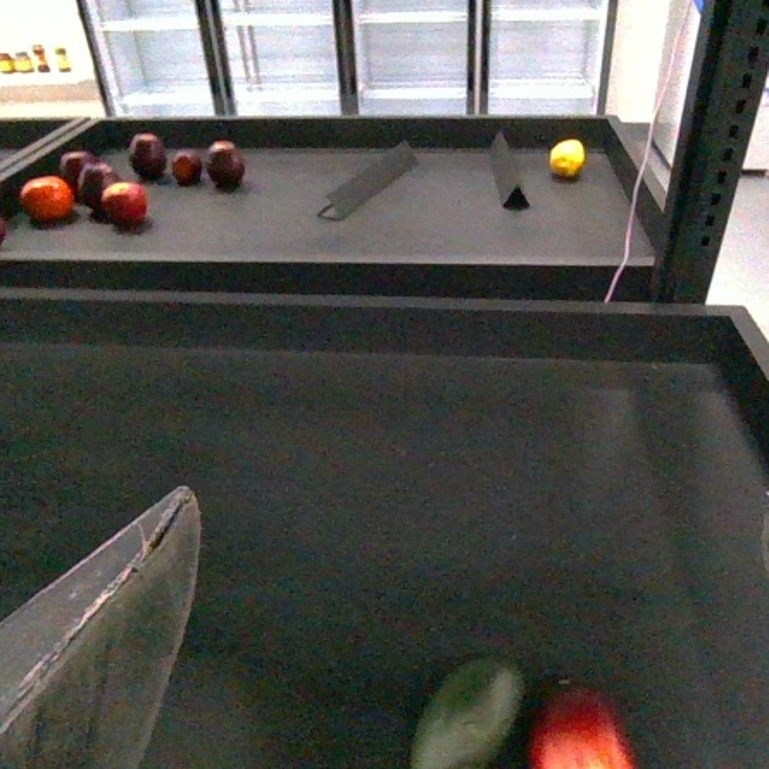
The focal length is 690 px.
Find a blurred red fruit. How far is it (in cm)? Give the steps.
Pixel: (578, 733)
Endpoints: (533, 728), (621, 728)
Size in the image = 621 - 533 = 88 px
True size: about 5.5 cm
Distance = focal length * true size / size in the image = 690 * 5.5 / 88 = 43.1 cm
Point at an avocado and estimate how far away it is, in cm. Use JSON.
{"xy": [468, 719], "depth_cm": 43.7}
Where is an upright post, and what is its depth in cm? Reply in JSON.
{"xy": [726, 114], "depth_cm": 70.8}
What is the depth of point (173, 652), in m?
0.089
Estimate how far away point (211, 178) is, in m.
1.366
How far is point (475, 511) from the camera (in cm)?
64.6
